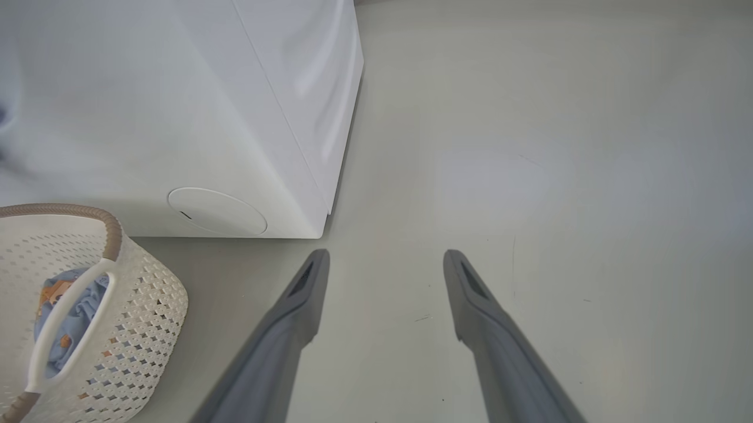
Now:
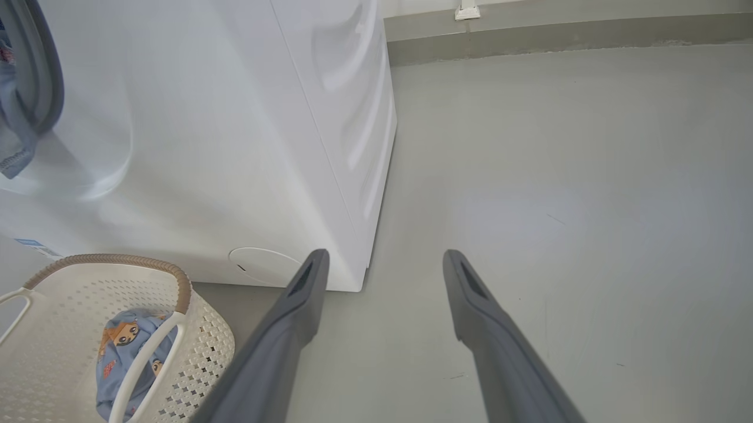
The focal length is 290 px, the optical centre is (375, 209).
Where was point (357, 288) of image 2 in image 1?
[317, 234]
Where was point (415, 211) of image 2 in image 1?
[382, 155]
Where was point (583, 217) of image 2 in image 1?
[556, 156]
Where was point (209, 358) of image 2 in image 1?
[155, 312]
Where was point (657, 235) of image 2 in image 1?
[628, 172]
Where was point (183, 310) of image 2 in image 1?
[113, 257]
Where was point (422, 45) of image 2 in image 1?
out of view
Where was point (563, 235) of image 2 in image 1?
[535, 175]
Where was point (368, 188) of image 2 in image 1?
[327, 125]
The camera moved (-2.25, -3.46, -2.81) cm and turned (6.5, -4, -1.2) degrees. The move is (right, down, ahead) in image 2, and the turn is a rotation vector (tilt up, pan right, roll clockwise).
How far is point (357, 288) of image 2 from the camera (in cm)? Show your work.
In image 1: (317, 234)
Lens distortion: small
With the camera's turn undone = (317, 234) rotated by (-6.5, 4, 1.2) degrees = (336, 266)
Shift in y = 266 - 288 = -22 px
Pixels from centre = 266 - 209 = 57 px
Depth = (focal length * move down - pixels from centre * move ahead) / shift = (290 * (-3.46) - 57 * (-2.81)) / (-22) = (-1003.4 - (-160.17)) / (-22) = -843.23 / (-22) = 38.3 cm
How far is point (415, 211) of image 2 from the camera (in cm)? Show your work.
In image 1: (382, 155)
Lens distortion: small
With the camera's turn undone = (382, 155) rotated by (-6.5, 4, 1.2) degrees = (403, 189)
Shift in y = 189 - 211 = -22 px
Pixels from centre = 189 - 209 = -20 px
Depth = (focal length * move down - pixels from centre * move ahead) / shift = (290 * (-3.46) - (-20) * (-2.81)) / (-22) = (-1003.4 - 56.2) / (-22) = -1059.6 / (-22) = 48.2 cm
